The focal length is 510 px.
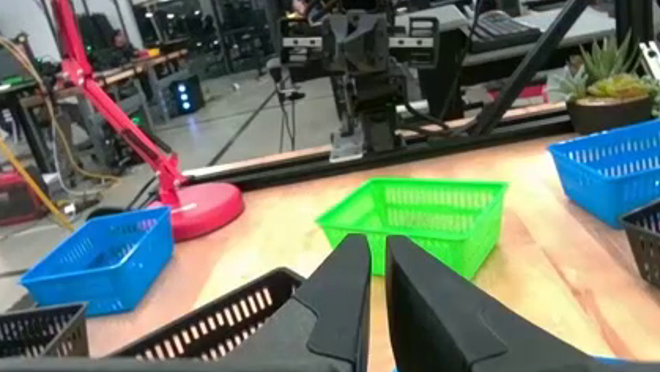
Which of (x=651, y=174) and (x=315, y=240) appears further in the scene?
(x=315, y=240)

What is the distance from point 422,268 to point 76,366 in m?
0.061

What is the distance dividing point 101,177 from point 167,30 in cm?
153.4

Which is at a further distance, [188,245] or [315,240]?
[188,245]

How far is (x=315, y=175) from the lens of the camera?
2.528 feet

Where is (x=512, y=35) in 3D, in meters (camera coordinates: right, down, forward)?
(0.388, -0.320, 1.076)

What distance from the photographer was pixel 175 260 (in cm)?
60.6

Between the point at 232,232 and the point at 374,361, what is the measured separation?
0.325m

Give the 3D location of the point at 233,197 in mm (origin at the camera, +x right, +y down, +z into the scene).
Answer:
(-132, 16, 702)

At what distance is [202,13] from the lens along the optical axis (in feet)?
15.479

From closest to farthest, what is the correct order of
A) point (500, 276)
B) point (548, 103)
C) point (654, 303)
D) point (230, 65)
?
point (654, 303) < point (500, 276) < point (548, 103) < point (230, 65)

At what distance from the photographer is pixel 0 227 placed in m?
3.709

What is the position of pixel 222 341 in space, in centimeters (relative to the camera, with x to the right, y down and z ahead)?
(-8.2, 11.9, 39.2)

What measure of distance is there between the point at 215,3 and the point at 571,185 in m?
4.665

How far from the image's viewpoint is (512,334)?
0.210 feet

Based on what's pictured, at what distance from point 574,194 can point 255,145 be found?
128.24 inches

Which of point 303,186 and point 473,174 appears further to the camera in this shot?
point 303,186

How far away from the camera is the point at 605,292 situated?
0.382 metres

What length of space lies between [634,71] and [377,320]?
0.517m

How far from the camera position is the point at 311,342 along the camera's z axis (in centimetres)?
6.3

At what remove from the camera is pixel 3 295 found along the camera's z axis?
101.87 inches

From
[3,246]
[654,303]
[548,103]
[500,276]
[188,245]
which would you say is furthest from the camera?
[3,246]

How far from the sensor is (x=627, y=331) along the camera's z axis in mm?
340
